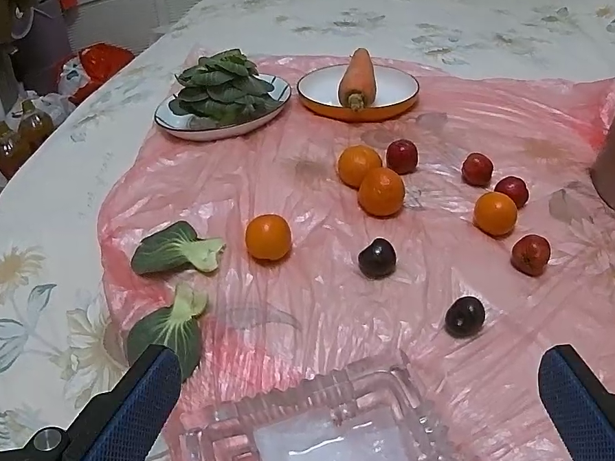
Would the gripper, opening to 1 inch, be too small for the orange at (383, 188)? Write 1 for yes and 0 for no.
1
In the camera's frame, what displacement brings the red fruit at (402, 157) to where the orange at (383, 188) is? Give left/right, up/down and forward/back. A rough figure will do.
1 inch left, 1 inch down and 2 inches back
